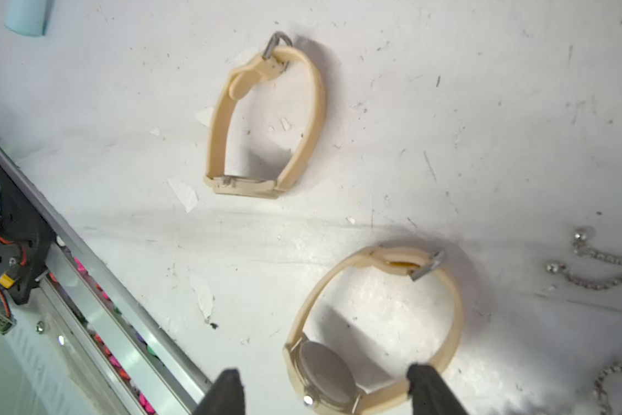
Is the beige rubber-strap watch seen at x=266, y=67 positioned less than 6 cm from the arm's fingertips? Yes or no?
No.
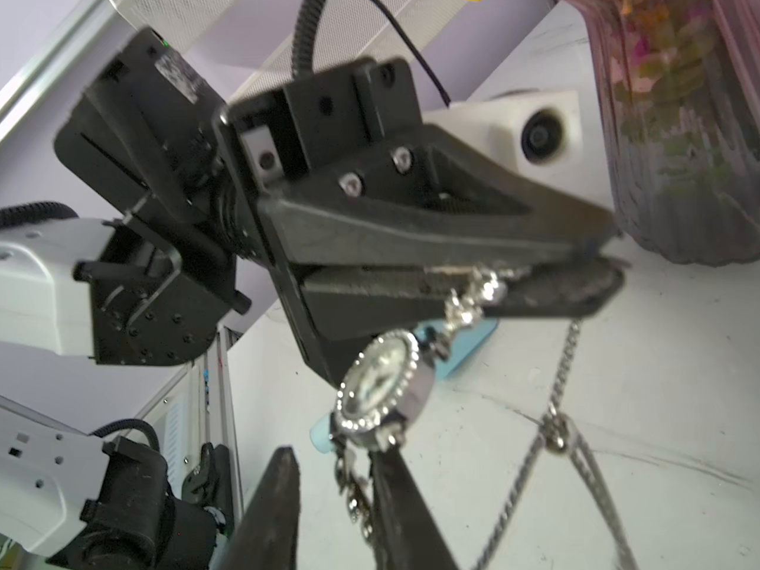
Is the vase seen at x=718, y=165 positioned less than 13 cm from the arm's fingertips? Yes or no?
No.
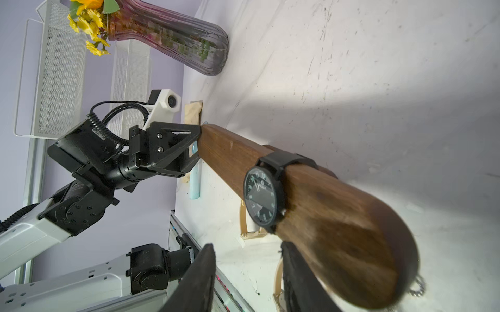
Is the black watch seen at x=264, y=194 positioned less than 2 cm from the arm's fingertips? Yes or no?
No.
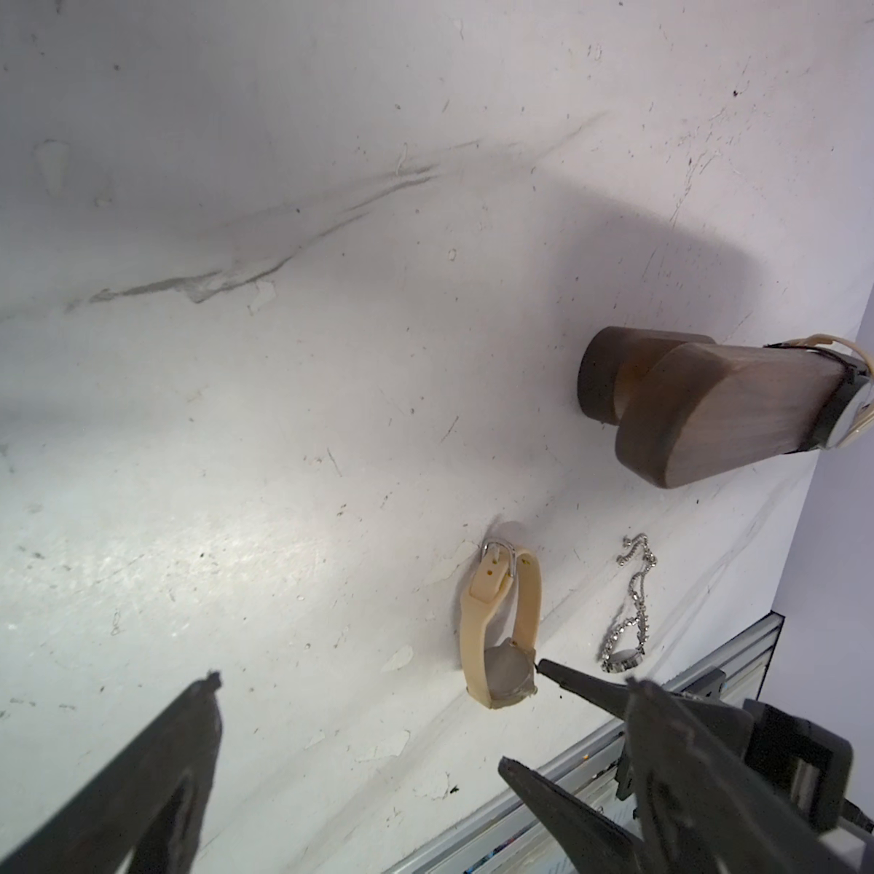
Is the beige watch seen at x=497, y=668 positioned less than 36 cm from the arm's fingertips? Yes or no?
Yes.
